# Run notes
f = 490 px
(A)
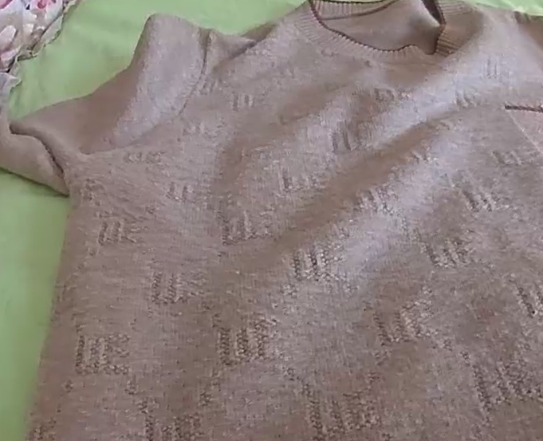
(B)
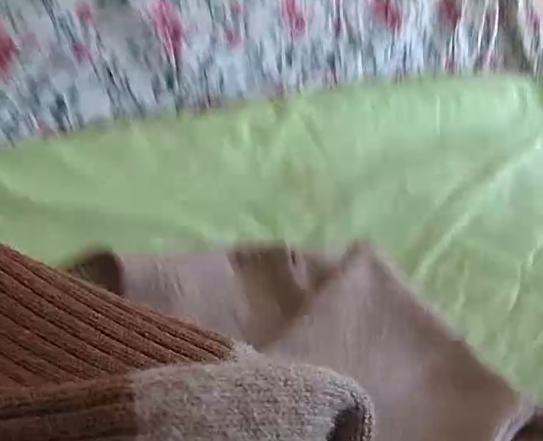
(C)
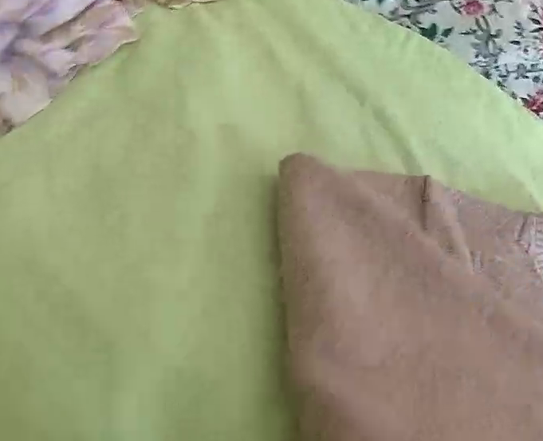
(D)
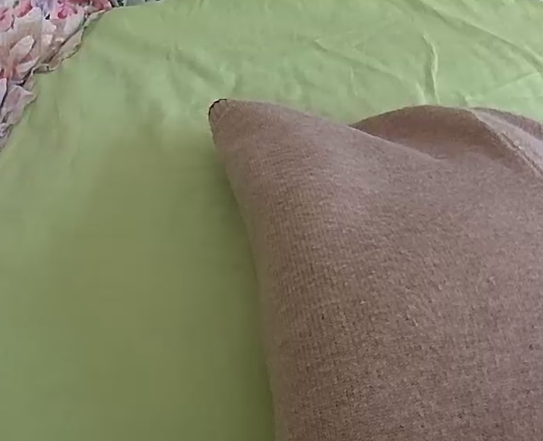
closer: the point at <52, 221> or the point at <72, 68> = The point at <52, 221>
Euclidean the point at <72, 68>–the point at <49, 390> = 40 centimetres
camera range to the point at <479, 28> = 48 centimetres
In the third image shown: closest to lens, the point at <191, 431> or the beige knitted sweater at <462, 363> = The point at <191, 431>
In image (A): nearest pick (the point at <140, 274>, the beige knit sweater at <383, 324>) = The beige knit sweater at <383, 324>
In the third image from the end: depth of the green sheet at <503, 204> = 42 centimetres
